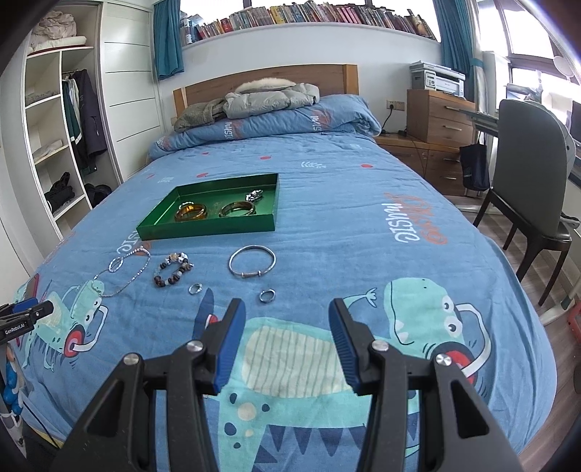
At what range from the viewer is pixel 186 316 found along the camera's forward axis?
255mm

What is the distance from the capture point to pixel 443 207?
43.7cm

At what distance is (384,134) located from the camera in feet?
4.784

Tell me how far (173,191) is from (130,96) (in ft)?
5.043

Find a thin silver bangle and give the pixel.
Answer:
[251, 261]

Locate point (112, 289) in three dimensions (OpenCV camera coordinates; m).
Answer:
(-0.316, 0.082, 0.304)

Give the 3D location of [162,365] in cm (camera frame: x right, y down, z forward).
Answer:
(-4.9, 4.7, 6.7)

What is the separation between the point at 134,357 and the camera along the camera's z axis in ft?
0.205

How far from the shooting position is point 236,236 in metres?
0.387

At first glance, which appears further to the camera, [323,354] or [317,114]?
[317,114]

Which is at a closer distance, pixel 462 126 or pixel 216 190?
pixel 216 190

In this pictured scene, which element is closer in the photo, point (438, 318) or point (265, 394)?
point (265, 394)

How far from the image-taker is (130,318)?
25.7 cm

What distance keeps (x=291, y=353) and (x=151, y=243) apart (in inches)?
14.18

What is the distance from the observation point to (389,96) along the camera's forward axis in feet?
4.696

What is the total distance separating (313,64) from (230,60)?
69.3 cm

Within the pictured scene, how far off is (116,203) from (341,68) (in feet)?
5.723

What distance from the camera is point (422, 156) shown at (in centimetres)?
133.8

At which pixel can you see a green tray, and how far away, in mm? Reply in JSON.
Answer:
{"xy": [203, 229], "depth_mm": 393}
